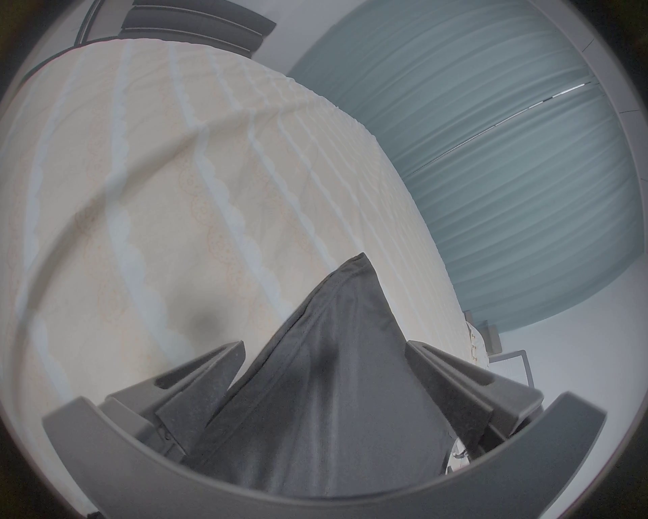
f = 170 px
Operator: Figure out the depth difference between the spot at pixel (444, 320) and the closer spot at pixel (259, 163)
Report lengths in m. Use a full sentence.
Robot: The additional distance from the camera to the spot at pixel (444, 320), beyond the spot at pixel (259, 163), is 0.342 m.
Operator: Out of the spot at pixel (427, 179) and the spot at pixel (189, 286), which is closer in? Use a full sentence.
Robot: Comparing the spot at pixel (427, 179) with the spot at pixel (189, 286), the nearer to the camera is the spot at pixel (189, 286).
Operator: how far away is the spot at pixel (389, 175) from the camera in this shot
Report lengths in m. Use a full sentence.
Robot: In this image, the depth of the spot at pixel (389, 175) is roughly 0.687 m.
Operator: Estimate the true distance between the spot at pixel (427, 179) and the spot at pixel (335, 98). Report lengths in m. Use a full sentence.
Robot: As the crow flies, the spot at pixel (427, 179) to the spot at pixel (335, 98) is 1.079 m.
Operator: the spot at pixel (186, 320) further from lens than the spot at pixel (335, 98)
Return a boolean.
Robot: False
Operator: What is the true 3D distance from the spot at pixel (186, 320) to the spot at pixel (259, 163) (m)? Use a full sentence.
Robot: Between the spot at pixel (186, 320) and the spot at pixel (259, 163), the distance is 0.164 m.
